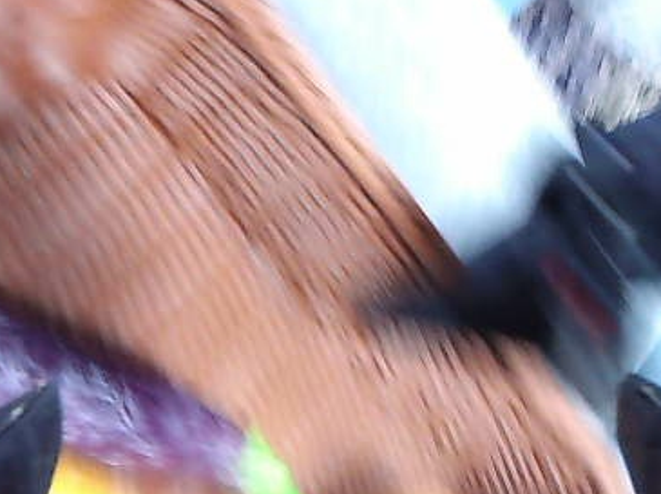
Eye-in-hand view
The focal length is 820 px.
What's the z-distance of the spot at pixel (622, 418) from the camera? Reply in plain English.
It's about 12.7 cm away.
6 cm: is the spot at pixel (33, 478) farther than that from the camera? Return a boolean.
True
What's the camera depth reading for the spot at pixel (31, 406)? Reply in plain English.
11.6 cm.
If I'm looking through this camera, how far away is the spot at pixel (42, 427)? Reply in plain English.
11.9 cm or so.
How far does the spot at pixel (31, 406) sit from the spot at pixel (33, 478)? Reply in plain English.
Close to 1.0 cm.
